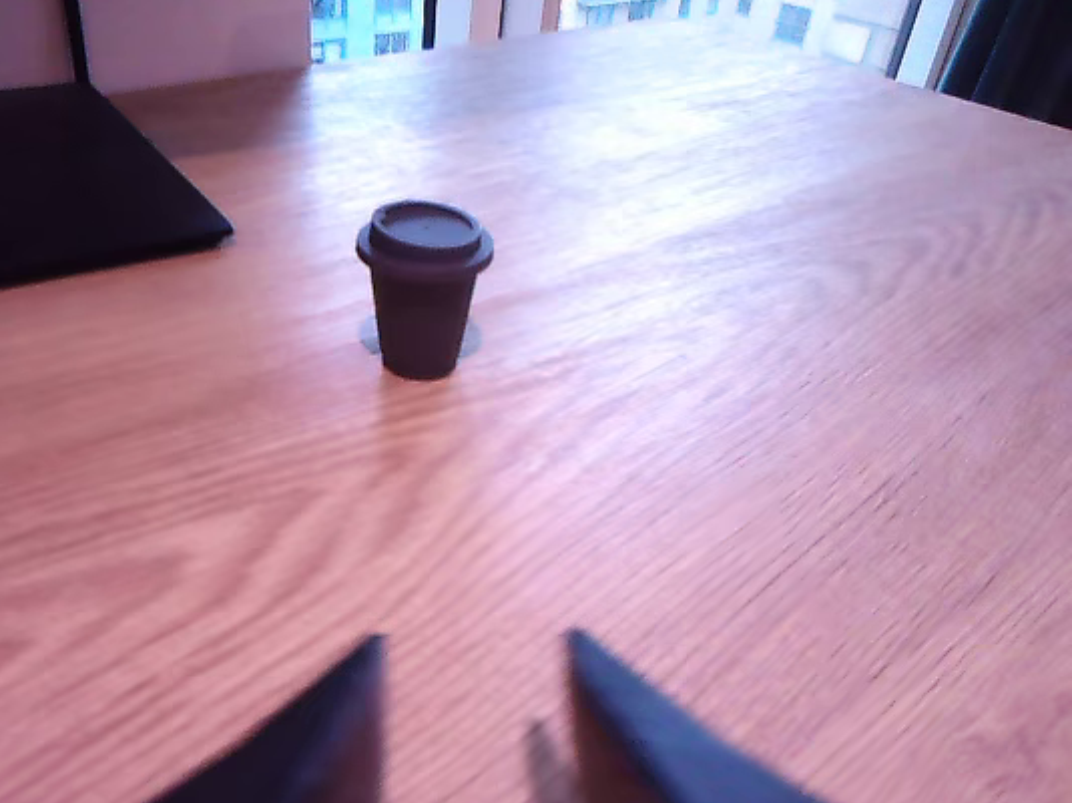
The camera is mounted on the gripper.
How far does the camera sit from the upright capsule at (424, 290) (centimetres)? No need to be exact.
23 cm
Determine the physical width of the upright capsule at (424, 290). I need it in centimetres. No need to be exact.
3 cm
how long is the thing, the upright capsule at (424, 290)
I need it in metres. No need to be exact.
0.05 m
